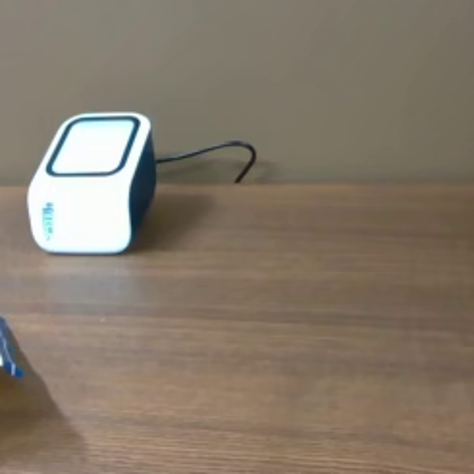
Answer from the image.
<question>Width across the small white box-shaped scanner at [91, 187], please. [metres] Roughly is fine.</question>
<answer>Width-wise, the small white box-shaped scanner at [91, 187] comes in at 0.10 metres.</answer>
